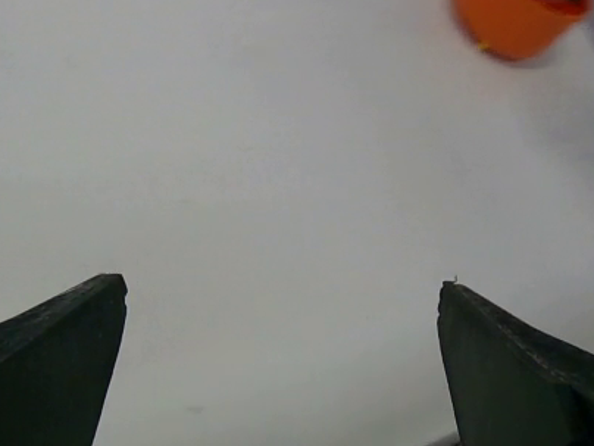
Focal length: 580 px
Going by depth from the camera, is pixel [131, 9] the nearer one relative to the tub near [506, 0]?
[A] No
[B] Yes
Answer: B
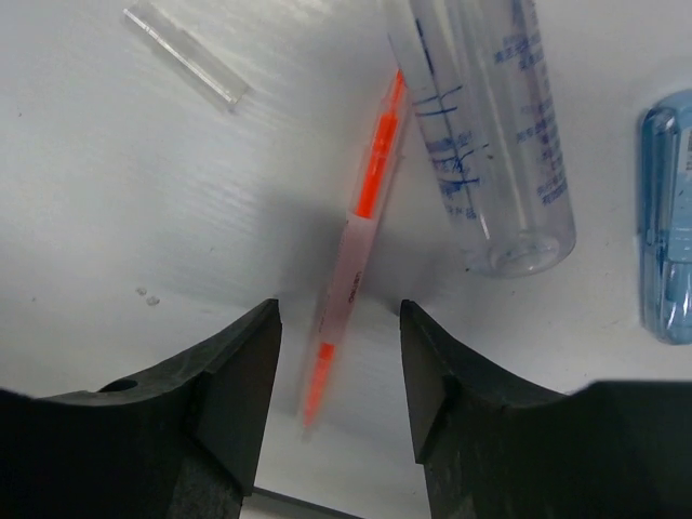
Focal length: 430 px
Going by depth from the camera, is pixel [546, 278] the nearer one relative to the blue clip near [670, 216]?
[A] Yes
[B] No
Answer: B
